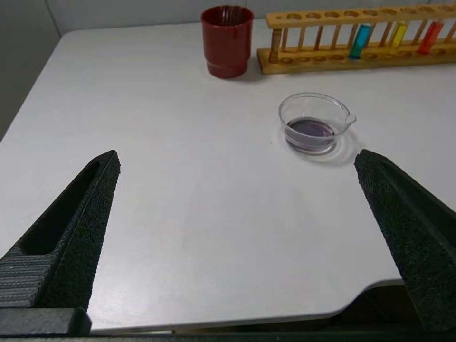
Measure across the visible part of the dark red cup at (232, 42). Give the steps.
Real size ≈ 7.3 cm
Edges: (204, 42), (251, 42)
Size in the image = 251 - 204 = 47 px
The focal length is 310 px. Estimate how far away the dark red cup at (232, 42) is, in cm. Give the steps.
Depth = focal length · real size / size in the image = 310 · 7.3 / 47 = 48.1 cm
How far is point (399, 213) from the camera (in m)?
0.094
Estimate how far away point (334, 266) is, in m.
0.293
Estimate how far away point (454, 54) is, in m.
0.508
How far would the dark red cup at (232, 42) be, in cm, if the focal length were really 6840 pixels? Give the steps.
Depth = focal length · real size / size in the image = 6840 · 7.3 / 47 = 1062.4 cm
